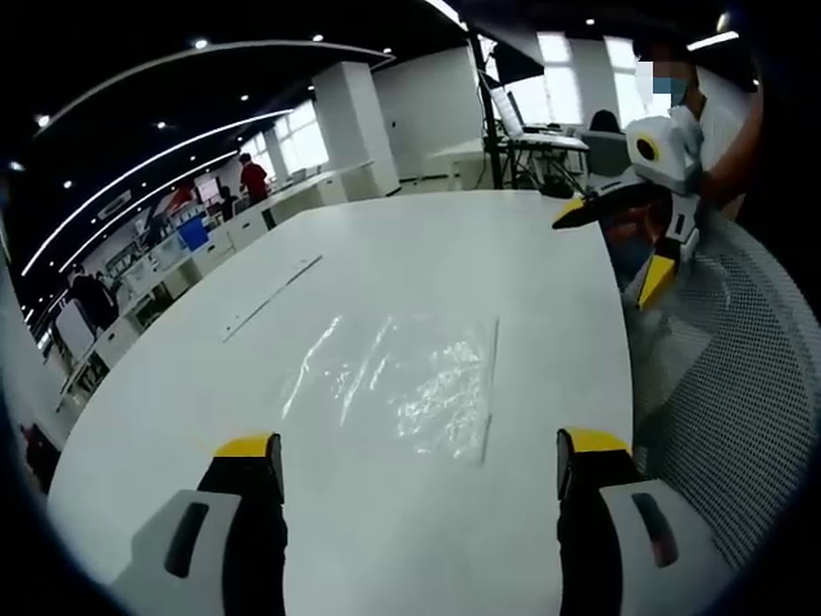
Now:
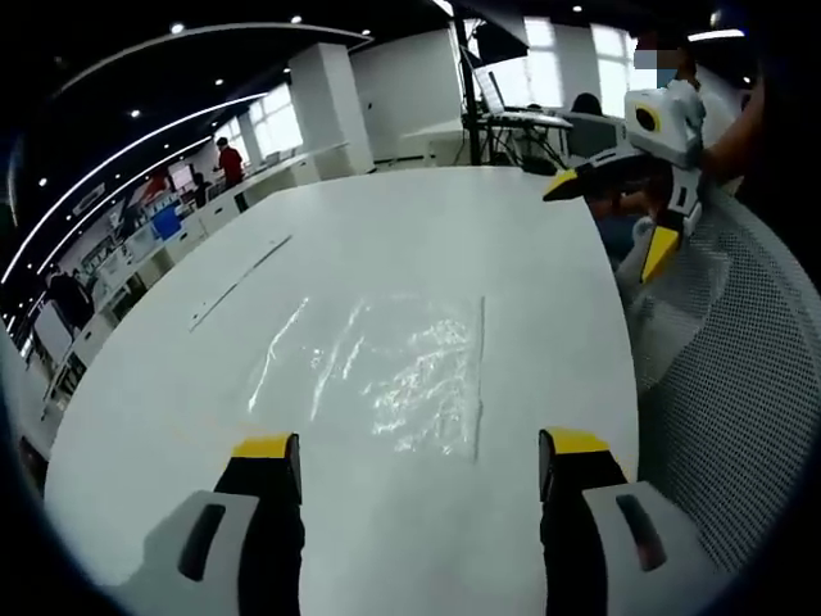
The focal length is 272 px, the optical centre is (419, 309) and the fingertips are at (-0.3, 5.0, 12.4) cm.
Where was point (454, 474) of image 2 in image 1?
[466, 476]
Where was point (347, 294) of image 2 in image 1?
[374, 312]
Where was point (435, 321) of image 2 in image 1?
[453, 341]
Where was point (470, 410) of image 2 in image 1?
[480, 419]
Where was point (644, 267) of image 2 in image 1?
[641, 294]
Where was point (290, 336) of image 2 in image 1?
[323, 351]
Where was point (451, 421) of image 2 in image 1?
[463, 429]
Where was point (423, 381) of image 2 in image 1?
[441, 394]
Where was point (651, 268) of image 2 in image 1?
[647, 294]
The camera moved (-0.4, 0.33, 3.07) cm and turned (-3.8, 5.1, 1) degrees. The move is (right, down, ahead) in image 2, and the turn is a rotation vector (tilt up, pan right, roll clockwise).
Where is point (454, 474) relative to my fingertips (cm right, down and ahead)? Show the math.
In image 1: (466, 476)
Lens distortion: too large to triangulate
Depth: about 15.4 cm
Right of the camera: about 2.3 cm
Down from the camera: about 10.8 cm
Offset = (right, down, depth) - fingertips = (2.3, 10.8, 15.4) - (-0.3, 5.0, 12.4) = (2.6, 5.8, 3.0) cm
Would the fingertips close on that exact spot? no
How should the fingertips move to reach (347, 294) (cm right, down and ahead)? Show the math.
In image 1: (374, 312)
Lens distortion: small
Corrected for the turn = (374, 312) rotated by (3.8, -5.1, -1) degrees = (348, 295)
Disparity in x = 348 - 347 = 1 px, too small to triangulate
Depth: about 32.1 cm
Right of the camera: about -8.7 cm
Down from the camera: about -1.9 cm
Offset = (right, down, depth) - fingertips = (-8.7, -1.9, 32.1) - (-0.3, 5.0, 12.4) = (-8.4, -6.9, 19.7) cm
Would the fingertips close on that exact spot? no
